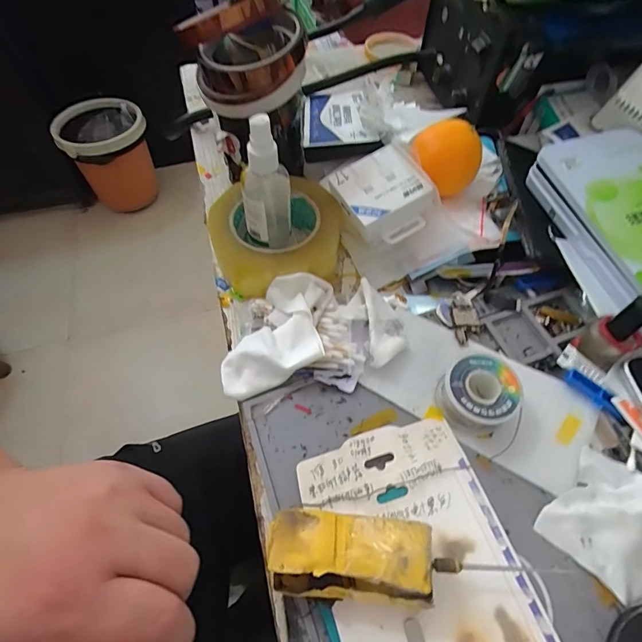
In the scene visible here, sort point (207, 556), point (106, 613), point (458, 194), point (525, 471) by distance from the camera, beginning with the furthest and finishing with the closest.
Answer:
point (207, 556)
point (458, 194)
point (525, 471)
point (106, 613)

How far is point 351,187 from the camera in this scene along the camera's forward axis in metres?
0.36

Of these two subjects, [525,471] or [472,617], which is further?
[525,471]

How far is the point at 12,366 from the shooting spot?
115.8 cm

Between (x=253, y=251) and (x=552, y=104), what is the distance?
36.0 centimetres

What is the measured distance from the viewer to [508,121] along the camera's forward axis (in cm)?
46.0

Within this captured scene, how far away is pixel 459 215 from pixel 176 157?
1.42 meters

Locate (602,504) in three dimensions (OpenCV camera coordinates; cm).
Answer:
(18.9, 12.3, 27.2)

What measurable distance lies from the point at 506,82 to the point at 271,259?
1.034 ft

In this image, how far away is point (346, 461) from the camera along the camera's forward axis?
0.28 m

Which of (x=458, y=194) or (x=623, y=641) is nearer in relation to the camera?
(x=623, y=641)

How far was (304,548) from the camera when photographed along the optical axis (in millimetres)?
232

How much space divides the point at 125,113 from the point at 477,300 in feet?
4.41

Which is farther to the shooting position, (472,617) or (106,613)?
(472,617)

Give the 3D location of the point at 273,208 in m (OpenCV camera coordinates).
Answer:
(-0.042, -0.098, 0.353)

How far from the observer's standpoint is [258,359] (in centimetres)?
31.1

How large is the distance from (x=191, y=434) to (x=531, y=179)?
1.696 feet

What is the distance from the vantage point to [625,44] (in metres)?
0.36

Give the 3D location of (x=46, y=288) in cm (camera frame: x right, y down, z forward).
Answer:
(-85.8, -10.3, 126.3)

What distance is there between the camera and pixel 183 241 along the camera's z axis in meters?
1.26

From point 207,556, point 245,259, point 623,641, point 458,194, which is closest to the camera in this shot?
point 623,641

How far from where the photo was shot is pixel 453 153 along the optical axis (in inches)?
14.74

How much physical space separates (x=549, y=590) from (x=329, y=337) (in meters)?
0.22
